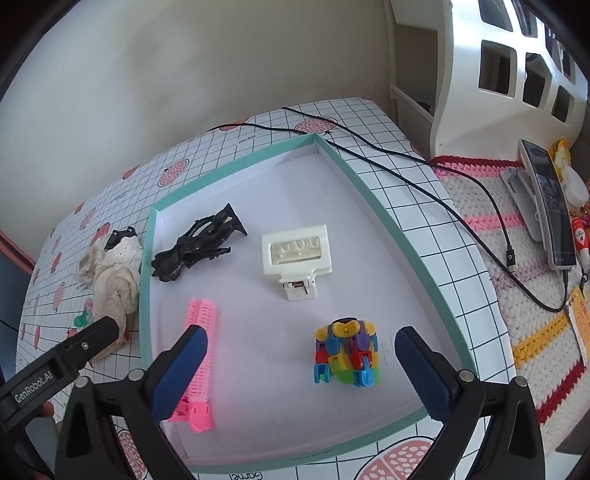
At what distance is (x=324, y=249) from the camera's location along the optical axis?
16.3 centimetres

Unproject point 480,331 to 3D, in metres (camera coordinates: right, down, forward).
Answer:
(0.145, 0.056, 0.132)

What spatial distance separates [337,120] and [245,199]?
0.208 meters

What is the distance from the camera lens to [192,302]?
16.8cm

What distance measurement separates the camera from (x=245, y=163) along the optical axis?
0.253 metres

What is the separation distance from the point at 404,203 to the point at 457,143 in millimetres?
130

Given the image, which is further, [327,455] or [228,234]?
[228,234]

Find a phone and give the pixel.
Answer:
[551,211]

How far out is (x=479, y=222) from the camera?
185 mm

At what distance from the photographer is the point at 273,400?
5.58 inches

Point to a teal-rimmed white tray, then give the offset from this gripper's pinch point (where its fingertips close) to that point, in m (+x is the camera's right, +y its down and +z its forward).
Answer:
(372, 207), offset (0.062, -0.083, 0.056)

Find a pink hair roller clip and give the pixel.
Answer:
(203, 377)

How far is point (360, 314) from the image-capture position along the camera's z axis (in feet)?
0.531

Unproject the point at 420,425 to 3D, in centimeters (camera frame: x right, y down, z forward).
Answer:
(8.5, 11.6, 11.2)

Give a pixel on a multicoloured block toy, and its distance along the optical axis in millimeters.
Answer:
(347,353), 119 millimeters

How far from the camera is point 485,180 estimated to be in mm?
204

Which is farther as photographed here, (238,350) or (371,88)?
(371,88)

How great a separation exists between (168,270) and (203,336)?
0.126m

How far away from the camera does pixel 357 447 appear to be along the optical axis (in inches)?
3.72

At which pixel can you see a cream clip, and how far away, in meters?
(295, 257), 0.169 meters

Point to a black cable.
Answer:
[420, 160]

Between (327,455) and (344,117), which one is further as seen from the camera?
(344,117)

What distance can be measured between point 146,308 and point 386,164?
0.301 meters
